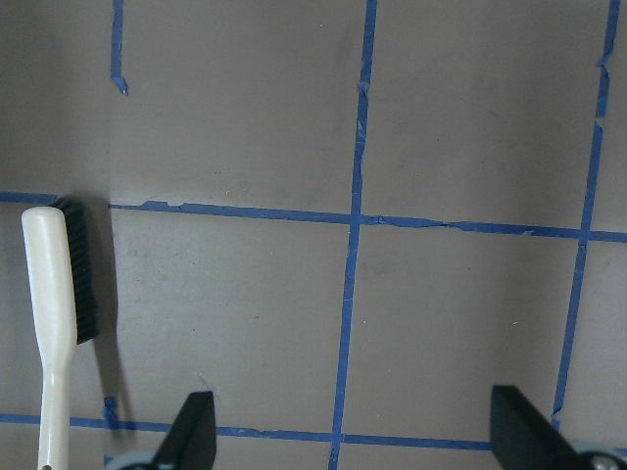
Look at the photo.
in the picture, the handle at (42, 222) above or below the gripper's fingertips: above
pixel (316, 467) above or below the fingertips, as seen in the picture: below
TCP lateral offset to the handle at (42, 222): left 0.257 meters
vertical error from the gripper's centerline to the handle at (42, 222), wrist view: up 0.041 meters
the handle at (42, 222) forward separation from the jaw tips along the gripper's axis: 0.251 meters
